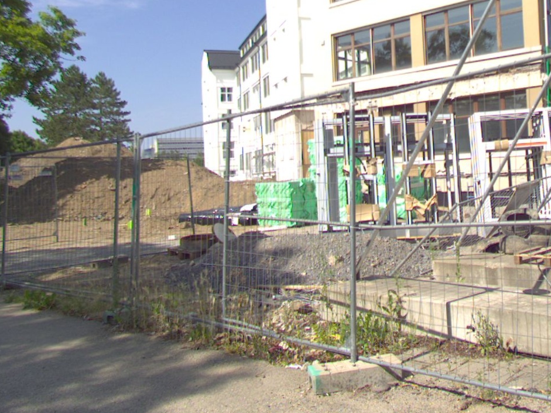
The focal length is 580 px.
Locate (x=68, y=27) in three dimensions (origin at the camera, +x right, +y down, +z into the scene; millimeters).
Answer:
(-8904, -7663, 26767)

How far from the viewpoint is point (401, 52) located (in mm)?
34794

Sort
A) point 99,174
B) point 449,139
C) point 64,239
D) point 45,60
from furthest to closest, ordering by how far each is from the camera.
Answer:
1. point 45,60
2. point 99,174
3. point 64,239
4. point 449,139

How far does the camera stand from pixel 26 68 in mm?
24684

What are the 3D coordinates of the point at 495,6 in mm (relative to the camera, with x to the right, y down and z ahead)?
(1812, -1603, 4505)

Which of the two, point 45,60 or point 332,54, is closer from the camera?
point 45,60

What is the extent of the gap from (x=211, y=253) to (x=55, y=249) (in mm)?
7472

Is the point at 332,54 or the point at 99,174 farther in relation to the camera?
the point at 332,54

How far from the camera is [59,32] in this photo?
26747mm

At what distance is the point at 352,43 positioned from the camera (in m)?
30.2

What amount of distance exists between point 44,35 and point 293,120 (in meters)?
21.1

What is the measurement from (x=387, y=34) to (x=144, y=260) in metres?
21.6

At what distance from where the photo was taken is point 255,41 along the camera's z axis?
7238cm

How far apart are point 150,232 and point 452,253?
11298 millimetres

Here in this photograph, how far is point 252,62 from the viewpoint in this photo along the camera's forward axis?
7468 cm

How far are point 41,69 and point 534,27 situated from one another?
19970 millimetres

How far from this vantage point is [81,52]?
26845 millimetres

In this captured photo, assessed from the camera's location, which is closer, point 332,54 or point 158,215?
point 158,215

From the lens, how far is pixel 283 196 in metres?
17.5

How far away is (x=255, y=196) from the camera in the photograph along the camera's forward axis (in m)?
20.7

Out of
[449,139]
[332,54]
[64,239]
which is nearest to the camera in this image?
[449,139]

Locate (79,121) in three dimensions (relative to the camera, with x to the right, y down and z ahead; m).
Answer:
(-25.89, -11.39, 83.34)

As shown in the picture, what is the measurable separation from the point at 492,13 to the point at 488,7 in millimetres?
72
